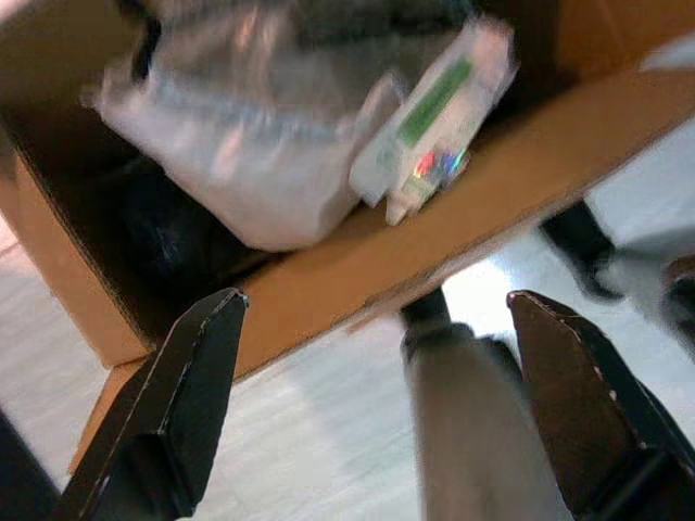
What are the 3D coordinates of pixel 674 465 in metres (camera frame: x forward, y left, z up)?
(0.064, -0.047, -0.030)

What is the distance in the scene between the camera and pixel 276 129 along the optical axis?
26.7 cm

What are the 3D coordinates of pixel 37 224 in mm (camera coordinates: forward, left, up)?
(279, 199, 22)

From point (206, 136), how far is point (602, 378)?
24.3 cm

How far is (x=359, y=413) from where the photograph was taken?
0.70m

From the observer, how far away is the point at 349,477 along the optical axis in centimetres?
70.4

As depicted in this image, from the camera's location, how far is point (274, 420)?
0.70m

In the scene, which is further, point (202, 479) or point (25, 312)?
point (25, 312)

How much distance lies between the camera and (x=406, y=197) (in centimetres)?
27.8

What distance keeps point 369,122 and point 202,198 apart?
0.380 feet

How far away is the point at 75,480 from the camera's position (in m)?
0.06

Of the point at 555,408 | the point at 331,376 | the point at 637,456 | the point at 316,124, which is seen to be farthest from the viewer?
the point at 331,376

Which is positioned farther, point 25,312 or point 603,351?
point 25,312

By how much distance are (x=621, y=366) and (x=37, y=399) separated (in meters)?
0.86

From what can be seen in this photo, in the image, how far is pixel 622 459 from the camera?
0.07m

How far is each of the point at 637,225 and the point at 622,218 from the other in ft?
0.08

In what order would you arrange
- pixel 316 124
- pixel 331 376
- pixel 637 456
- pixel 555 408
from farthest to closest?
pixel 331 376
pixel 316 124
pixel 555 408
pixel 637 456

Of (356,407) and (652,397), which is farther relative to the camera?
(356,407)

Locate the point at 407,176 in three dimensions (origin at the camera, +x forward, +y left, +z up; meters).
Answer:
(0.276, -0.035, 0.051)

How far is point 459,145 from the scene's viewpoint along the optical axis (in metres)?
0.28

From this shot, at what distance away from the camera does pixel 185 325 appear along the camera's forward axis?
0.285ft

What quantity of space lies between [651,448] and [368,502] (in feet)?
2.42

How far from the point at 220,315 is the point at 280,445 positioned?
2.232 feet
